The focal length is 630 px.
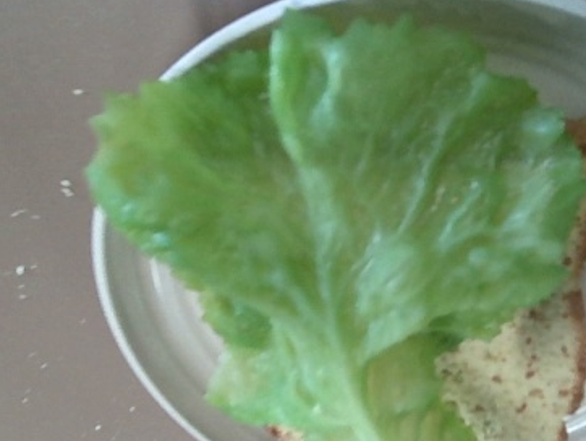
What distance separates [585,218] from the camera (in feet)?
0.51

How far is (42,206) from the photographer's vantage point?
0.23m

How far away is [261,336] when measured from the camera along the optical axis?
157mm

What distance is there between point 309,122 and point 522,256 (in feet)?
0.18

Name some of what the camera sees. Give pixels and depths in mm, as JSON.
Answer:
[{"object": "lettuce leaf", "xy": [361, 248], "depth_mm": 137}]

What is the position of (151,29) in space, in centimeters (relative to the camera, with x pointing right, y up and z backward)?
(-3.8, 5.2, -18.1)

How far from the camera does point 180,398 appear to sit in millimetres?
228

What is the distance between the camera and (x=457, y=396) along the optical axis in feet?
0.65

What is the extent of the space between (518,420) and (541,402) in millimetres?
11

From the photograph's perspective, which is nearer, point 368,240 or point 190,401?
point 368,240

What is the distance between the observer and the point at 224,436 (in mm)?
237

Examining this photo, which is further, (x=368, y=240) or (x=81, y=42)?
(x=81, y=42)

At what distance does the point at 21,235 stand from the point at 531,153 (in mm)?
181

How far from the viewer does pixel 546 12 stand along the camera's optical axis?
0.13 m

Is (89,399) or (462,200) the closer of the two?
(462,200)

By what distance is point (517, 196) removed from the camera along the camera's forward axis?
13.6 centimetres

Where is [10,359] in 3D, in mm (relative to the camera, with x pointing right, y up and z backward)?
(-120, -60, -278)
